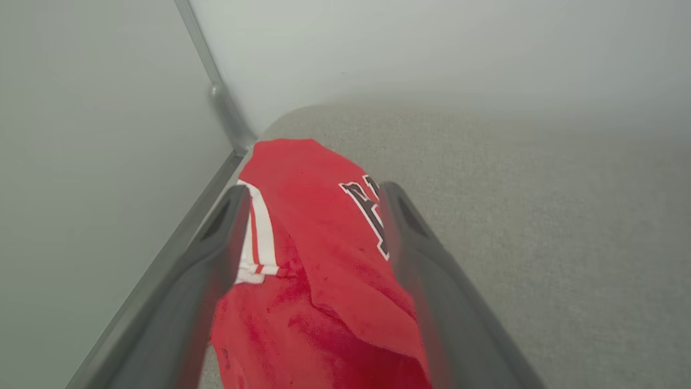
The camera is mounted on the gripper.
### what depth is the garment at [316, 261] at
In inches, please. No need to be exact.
9 inches.

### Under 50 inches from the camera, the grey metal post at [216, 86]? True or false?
True.

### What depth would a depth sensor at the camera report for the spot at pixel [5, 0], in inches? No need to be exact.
12 inches.

